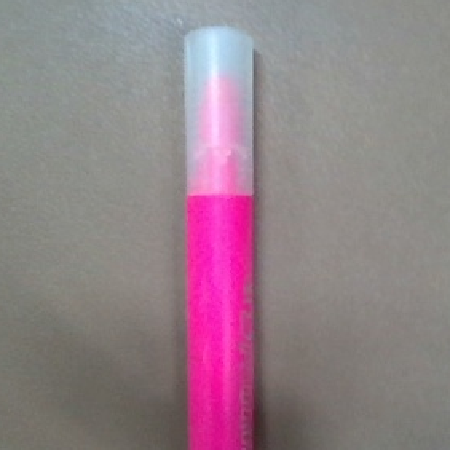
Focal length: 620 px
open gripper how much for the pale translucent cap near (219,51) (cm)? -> Probably around 1.4 centimetres.
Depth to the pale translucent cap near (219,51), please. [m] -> 0.129 metres from the camera.
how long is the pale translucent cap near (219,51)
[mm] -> 35 millimetres end to end.
